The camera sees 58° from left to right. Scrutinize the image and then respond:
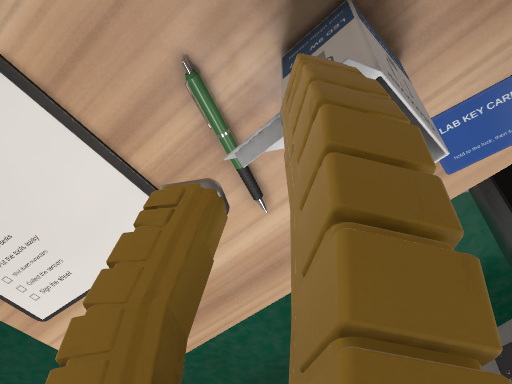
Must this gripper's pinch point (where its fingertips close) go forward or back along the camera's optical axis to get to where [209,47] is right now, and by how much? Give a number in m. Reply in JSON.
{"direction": "forward", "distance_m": 0.165}

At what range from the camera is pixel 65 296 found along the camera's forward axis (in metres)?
0.459

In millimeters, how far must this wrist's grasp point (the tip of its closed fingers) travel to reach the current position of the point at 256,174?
226

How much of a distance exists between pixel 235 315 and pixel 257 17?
0.299 metres

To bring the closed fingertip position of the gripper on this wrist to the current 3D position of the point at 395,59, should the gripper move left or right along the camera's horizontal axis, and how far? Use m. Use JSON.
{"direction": "right", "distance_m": 0.077}

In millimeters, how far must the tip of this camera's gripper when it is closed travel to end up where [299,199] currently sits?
67

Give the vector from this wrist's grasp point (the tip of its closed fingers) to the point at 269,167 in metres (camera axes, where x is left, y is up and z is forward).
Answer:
(-0.002, 0.018, 0.221)

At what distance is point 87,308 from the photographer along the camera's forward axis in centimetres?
11.3

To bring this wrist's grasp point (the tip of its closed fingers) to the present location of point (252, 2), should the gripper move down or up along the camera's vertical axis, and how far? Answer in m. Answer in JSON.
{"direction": "up", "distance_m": 0.116}

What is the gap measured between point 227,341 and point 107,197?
174.3 cm

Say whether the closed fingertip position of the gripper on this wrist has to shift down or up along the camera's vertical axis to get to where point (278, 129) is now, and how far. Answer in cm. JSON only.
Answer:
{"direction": "up", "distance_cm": 2.0}

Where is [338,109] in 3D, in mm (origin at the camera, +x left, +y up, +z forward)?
(-13, 13, 73)

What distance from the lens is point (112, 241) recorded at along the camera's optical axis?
41.1 cm

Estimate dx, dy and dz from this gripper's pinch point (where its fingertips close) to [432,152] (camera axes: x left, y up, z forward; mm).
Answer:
(-77, 18, 85)

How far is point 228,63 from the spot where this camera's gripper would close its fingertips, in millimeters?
193

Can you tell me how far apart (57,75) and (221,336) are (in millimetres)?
1801

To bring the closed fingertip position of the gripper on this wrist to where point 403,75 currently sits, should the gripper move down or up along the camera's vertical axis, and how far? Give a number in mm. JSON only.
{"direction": "up", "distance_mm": 65}

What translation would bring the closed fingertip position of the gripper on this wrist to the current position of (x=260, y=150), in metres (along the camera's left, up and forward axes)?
(0.007, 0.013, 0.023)

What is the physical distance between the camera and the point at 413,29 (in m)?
0.294

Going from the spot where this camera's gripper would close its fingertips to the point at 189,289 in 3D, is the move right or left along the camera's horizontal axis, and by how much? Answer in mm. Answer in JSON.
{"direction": "left", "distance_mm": 25}
